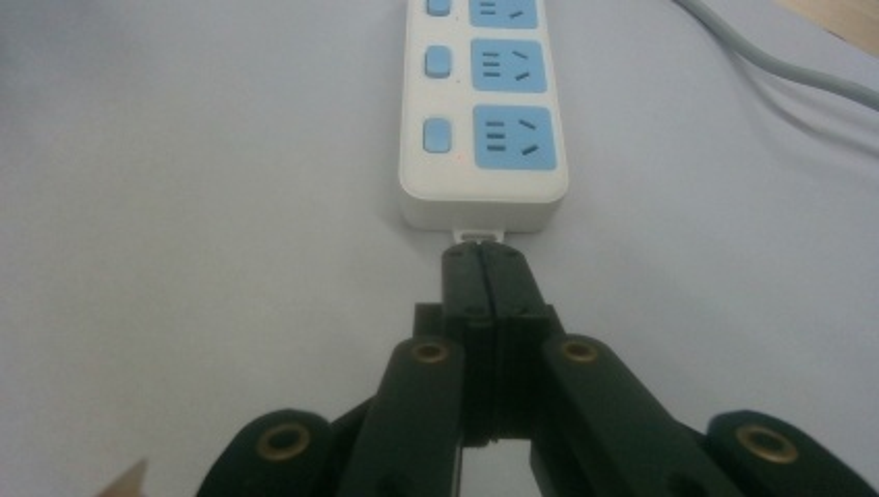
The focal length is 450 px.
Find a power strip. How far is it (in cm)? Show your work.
Location: (484, 162)
Endpoints: (403, 120), (558, 120)
Span in pixels = 558 - 403 = 155 px
Real span ≈ 6.8 cm
Depth = focal length · real span / span in pixels = 450 · 6.8 / 155 = 19.7 cm
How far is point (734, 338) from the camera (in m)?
0.19
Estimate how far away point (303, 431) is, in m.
0.06
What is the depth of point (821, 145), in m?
0.24
